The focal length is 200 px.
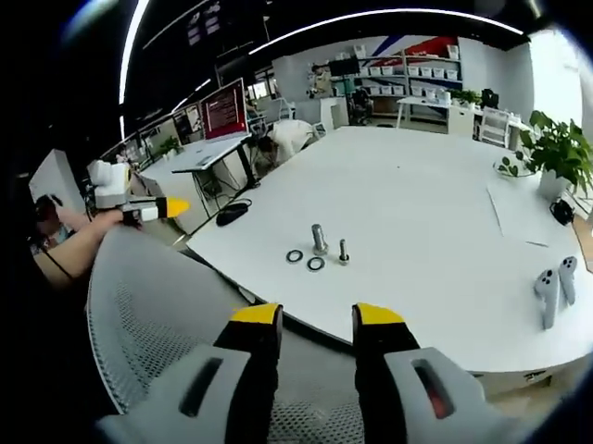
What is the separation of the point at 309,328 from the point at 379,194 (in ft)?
1.31

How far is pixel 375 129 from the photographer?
1.09 m

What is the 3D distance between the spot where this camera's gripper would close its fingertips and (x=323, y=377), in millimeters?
186

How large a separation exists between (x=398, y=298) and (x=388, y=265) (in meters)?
0.07

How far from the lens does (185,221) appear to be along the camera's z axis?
6.615 ft

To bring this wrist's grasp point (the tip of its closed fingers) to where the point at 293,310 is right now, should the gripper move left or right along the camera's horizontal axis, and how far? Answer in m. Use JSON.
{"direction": "left", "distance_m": 0.038}

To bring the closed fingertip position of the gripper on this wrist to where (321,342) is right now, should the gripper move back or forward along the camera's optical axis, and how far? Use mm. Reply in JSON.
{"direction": "forward", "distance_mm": 138}

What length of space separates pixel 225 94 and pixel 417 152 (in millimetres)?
883

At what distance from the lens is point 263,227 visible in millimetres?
516

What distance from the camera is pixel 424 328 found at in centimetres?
23.1

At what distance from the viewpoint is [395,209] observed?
18.25 inches

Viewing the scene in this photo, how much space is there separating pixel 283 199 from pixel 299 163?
28.8 cm

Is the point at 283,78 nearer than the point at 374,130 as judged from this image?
No

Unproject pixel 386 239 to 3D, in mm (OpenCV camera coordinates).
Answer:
(166, 38, 395)

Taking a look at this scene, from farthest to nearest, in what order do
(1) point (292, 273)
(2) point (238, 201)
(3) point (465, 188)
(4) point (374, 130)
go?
(4) point (374, 130) → (2) point (238, 201) → (3) point (465, 188) → (1) point (292, 273)

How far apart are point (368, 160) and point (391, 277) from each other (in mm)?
532

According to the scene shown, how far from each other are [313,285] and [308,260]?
0.06 metres

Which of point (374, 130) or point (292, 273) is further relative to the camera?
point (374, 130)

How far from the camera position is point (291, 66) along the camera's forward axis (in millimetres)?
4341

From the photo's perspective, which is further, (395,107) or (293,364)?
(395,107)

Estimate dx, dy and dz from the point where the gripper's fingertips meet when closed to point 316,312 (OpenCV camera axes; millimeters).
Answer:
(1, 96, 175)

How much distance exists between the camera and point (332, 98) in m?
3.51

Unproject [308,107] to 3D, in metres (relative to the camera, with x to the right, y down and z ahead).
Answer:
(-0.015, -1.895, 2.872)

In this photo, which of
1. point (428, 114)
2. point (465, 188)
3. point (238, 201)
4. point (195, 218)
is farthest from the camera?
point (428, 114)

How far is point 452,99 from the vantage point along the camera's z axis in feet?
6.95

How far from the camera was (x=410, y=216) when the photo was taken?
1.417ft

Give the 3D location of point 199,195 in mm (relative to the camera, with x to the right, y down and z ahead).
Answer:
(-1289, -306, 2047)
